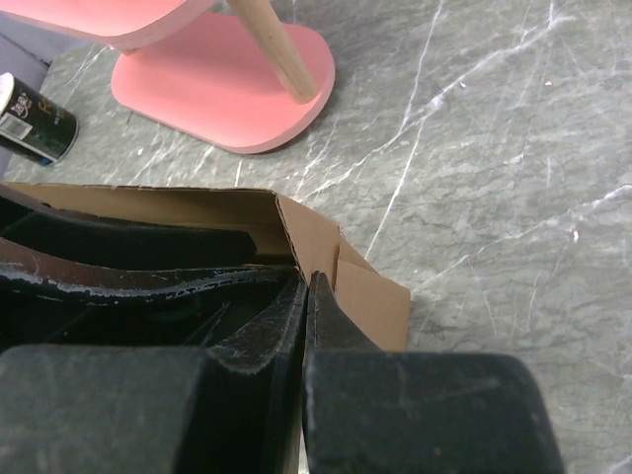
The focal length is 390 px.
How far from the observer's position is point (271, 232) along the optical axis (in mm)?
183

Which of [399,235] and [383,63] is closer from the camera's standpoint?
[399,235]

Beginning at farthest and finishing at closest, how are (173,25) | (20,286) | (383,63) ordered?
1. (383,63)
2. (173,25)
3. (20,286)

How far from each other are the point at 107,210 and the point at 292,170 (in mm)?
266

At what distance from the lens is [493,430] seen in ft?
0.097

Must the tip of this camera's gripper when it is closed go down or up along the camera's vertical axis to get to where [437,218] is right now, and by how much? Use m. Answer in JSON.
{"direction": "up", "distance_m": 0.033}

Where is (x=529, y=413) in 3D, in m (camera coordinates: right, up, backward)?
(0.016, -0.014, -0.030)

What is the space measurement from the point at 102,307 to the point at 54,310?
11mm

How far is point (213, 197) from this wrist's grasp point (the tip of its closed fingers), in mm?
52

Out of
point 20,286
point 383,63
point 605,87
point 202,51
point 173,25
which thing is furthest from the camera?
point 202,51

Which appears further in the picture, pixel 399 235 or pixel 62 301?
pixel 399 235

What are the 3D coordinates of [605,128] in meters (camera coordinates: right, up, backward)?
(0.241, 0.091, -0.328)

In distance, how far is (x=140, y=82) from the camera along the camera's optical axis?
56.4cm

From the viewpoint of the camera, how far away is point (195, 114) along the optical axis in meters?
0.493

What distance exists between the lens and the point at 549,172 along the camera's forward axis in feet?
1.093

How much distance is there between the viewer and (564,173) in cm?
32.8

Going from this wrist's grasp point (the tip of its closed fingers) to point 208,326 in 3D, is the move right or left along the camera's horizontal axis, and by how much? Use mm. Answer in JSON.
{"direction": "left", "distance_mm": 33}

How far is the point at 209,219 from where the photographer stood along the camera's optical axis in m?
0.179

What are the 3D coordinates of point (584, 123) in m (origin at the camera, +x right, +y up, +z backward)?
(0.228, 0.097, -0.337)

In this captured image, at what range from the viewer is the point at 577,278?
0.297 m

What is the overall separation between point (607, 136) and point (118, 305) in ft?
1.264

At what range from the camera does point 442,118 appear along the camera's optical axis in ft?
1.280

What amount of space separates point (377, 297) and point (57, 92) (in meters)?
0.768

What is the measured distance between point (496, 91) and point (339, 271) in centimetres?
30.6

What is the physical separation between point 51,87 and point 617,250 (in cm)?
90.2

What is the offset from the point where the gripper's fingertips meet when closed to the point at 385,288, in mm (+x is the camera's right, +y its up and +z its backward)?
(45, -16, -97)

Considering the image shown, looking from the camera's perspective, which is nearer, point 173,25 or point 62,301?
point 62,301
